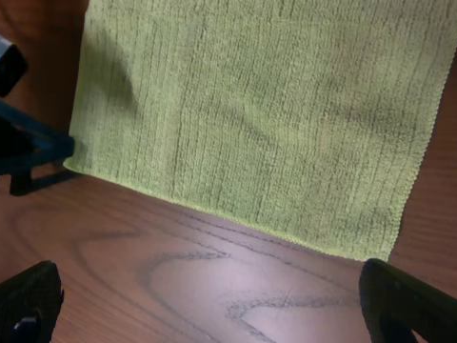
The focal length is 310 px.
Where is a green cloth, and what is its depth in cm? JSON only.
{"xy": [258, 101], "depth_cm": 23.4}
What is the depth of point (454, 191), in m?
0.182
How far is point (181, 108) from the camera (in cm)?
26.5
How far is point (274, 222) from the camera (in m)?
0.234
